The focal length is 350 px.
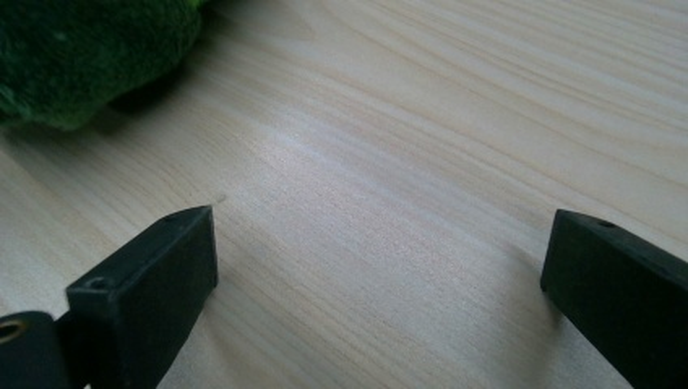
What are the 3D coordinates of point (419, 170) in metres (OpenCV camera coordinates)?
(0.025, -0.008, 0.115)

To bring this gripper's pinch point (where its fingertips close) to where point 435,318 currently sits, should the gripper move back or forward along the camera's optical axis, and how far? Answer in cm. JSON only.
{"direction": "back", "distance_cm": 1.8}

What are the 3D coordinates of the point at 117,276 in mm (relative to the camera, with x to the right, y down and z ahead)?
(-35, 13, 54)

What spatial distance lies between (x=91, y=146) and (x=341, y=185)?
8.7 cm

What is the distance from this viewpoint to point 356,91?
13.1 centimetres

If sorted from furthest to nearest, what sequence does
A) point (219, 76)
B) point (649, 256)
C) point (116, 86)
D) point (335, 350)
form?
point (219, 76) > point (116, 86) > point (335, 350) > point (649, 256)

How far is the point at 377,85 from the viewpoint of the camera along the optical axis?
133 mm

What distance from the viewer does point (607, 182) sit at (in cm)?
11.2

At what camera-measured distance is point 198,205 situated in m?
0.110

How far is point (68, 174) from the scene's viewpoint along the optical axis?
11.5cm

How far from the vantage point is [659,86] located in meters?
0.130

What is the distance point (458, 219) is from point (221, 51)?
0.112m

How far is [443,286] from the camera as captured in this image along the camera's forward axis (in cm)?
9.8

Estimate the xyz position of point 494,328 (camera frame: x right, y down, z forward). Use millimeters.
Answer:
(40, 35, 93)

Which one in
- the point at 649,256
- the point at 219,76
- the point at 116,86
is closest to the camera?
the point at 649,256

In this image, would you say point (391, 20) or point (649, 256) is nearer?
point (649, 256)

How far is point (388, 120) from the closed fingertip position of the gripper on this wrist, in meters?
0.036

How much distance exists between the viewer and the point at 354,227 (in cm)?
10.6

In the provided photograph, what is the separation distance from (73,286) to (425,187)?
91 mm

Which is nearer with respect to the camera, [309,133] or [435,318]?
[435,318]

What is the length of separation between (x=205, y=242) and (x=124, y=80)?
71 millimetres

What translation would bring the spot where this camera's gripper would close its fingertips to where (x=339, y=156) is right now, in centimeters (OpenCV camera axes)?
(-1.0, -1.9, 0.6)

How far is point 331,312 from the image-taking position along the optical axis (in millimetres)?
95

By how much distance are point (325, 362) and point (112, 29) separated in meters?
0.113

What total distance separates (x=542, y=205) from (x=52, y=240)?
0.489 feet

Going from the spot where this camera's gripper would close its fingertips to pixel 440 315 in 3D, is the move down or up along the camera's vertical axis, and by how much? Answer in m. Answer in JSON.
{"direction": "down", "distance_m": 0.026}
